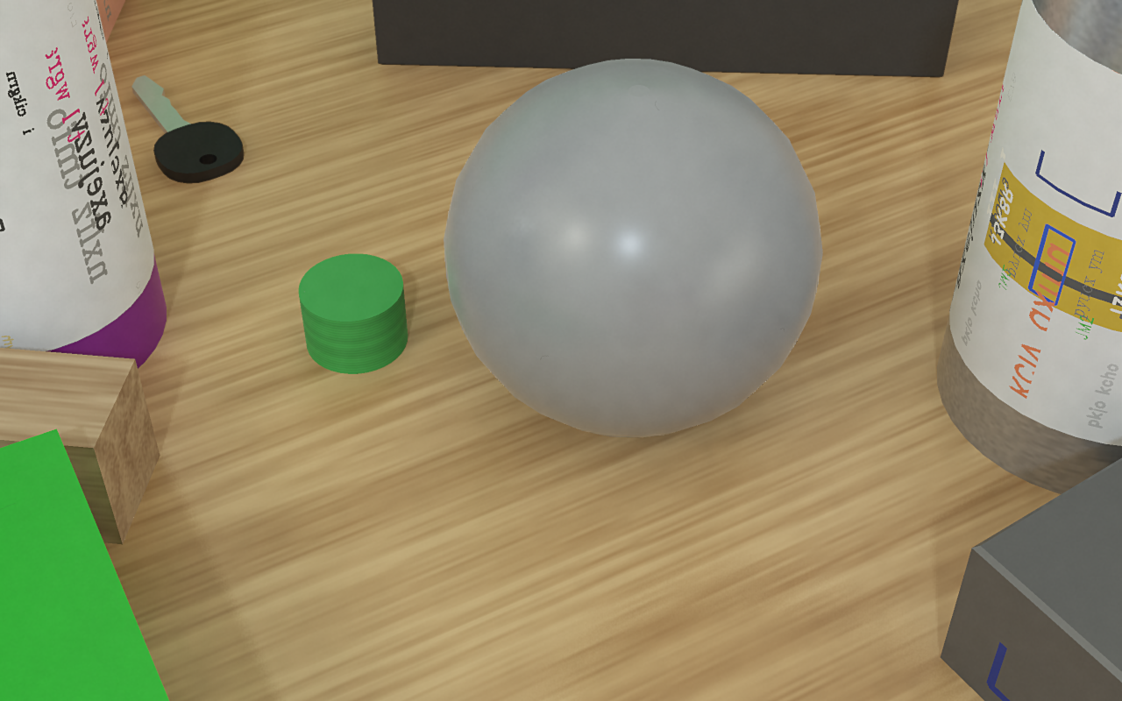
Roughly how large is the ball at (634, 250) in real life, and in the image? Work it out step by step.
Real span ≈ 6.5 cm
Endpoints: (499, 115), (765, 381)
Span in the image = √((765 - 499)² + (381 - 115)²) = 376 px
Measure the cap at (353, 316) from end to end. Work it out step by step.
Real span ≈ 2.5 cm
Endpoints: (346, 254), (361, 373)
Span in the image = √((361 - 346)² + (373 - 254)²) = 120 px
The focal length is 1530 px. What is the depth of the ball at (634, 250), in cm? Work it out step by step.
Distance from the camera = focal length × real span / span in the image = 1530 × 6.5 / 376 = 26.4 cm
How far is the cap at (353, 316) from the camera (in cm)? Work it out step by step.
Distance from the camera = focal length × real span / span in the image = 1530 × 2.5 / 120 = 31.9 cm
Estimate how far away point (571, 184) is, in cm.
24.7
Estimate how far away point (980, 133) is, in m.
0.36
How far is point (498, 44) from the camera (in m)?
0.38
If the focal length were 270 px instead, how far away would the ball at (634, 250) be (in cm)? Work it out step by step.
Distance from the camera = focal length × real span / span in the image = 270 × 6.5 / 376 = 4.7 cm
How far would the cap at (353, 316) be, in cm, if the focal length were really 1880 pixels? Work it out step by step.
Distance from the camera = focal length × real span / span in the image = 1880 × 2.5 / 120 = 39.2 cm
